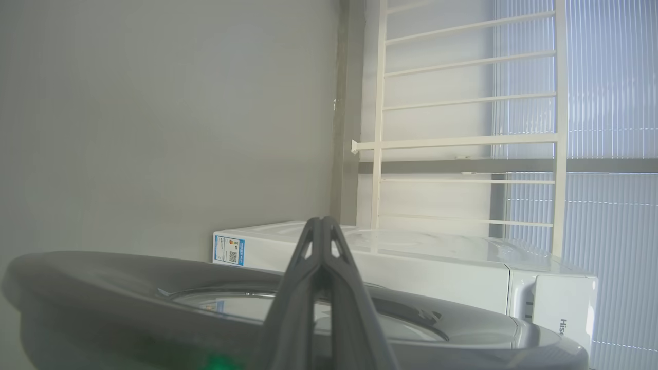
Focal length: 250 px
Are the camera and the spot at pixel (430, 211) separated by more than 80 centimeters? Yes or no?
Yes
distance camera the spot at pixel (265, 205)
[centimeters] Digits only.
82.8
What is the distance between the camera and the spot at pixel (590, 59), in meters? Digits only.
0.881
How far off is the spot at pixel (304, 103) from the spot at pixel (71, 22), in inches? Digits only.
27.5
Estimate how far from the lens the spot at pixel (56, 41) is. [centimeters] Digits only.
39.7
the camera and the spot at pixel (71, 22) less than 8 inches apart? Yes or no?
No
